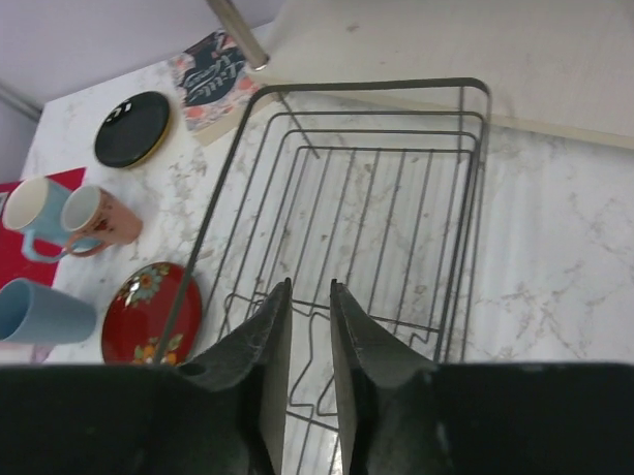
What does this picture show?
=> A dark two-fingered gripper is held over a wire rack on a white marbled surface, with cups and plates off to the left.
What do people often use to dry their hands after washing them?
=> A towel.
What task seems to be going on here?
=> It looks like dishes are to be placed in the wire rack.
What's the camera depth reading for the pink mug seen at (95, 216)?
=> 51.8 centimeters
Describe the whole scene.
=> An empty dark wire rack sits on a white marble-patterned surface, with a black gripper in front of it. To the left are pale blue and pink cups, a red plate with a floral design and a black plate. A patterned booklet or card lies near the back, by a metal pole.
